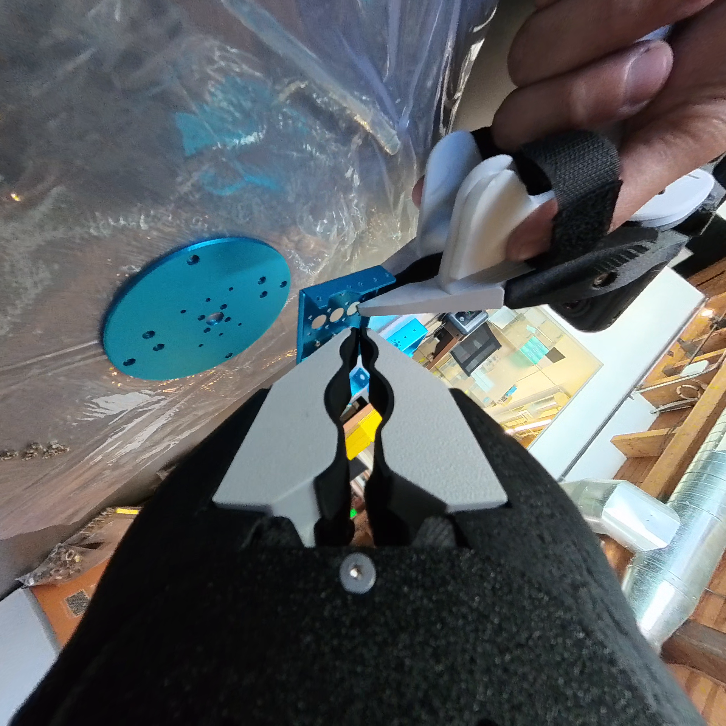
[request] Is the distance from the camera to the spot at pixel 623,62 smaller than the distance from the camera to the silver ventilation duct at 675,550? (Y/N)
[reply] Y
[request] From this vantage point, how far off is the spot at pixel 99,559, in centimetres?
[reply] 23.5 centimetres
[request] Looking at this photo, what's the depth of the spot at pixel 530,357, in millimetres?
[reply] 4842 millimetres
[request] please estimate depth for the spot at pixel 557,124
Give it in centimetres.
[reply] 10.5 centimetres
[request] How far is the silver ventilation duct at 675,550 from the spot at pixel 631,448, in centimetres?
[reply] 256.6 centimetres
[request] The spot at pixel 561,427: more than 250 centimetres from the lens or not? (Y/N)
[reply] Y
